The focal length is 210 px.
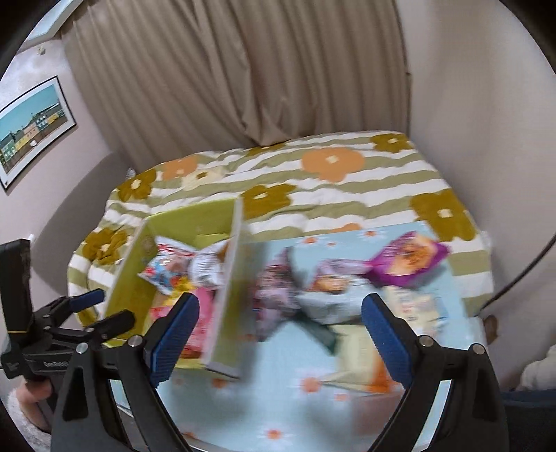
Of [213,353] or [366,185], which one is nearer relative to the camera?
[213,353]

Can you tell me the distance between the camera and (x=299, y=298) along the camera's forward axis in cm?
25.4

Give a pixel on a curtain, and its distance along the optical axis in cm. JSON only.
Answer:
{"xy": [243, 70], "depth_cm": 86.8}

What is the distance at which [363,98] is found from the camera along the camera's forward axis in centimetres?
109.2

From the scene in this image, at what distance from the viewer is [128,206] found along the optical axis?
3.314 feet

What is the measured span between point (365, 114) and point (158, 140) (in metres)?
1.476

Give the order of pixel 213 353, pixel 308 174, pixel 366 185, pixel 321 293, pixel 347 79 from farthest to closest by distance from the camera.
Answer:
pixel 347 79 > pixel 308 174 > pixel 366 185 > pixel 321 293 > pixel 213 353

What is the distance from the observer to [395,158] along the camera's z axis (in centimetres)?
83.9

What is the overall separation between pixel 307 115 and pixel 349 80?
0.377 m

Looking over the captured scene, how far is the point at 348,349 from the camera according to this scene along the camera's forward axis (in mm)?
232

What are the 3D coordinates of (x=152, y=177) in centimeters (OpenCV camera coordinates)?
(-79.1, -37.4, 113.3)

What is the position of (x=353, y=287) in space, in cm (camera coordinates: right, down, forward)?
(9.6, 6.3, 25.3)

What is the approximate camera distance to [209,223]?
445 mm

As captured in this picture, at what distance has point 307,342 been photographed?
303mm

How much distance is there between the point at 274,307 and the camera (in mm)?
302

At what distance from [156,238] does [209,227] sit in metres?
0.130

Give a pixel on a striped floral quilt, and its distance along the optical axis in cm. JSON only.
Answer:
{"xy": [313, 181], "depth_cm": 86.9}

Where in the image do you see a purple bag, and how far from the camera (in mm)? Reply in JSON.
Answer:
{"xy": [407, 261], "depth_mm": 284}

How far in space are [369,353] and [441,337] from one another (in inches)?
5.84

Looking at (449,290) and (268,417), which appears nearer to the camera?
(268,417)
